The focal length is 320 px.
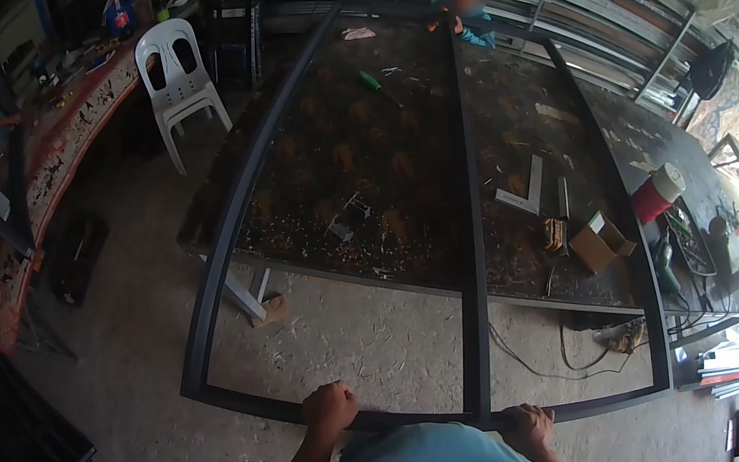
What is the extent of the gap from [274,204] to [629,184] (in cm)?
112.1

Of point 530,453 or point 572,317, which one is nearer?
point 530,453

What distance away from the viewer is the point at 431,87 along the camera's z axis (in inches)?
40.77

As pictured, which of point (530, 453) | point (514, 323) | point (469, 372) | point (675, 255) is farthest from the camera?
point (514, 323)

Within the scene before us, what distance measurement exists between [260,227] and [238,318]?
2.576 feet

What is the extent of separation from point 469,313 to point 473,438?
313 millimetres

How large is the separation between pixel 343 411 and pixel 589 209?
85.4 centimetres

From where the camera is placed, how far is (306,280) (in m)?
1.43

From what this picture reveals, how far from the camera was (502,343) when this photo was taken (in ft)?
4.32

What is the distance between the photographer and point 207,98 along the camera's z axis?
1518mm

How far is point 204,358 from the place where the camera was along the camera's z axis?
0.56 meters

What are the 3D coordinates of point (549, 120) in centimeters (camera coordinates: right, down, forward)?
(65.0, -42.3, 101.0)

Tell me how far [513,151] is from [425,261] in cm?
48.6

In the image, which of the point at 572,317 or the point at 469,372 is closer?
the point at 469,372

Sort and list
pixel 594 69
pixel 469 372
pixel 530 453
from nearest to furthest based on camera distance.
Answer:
1. pixel 530 453
2. pixel 469 372
3. pixel 594 69

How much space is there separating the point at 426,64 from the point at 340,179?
2.123ft

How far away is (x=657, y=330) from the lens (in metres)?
0.58

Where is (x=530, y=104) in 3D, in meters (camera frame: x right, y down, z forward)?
(0.592, -0.491, 1.043)

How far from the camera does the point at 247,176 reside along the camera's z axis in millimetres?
761

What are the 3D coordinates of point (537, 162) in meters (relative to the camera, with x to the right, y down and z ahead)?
(0.510, -0.216, 0.882)

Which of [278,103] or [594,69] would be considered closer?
[278,103]

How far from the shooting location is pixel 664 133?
107.0 cm

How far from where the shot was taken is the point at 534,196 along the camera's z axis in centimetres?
80.8
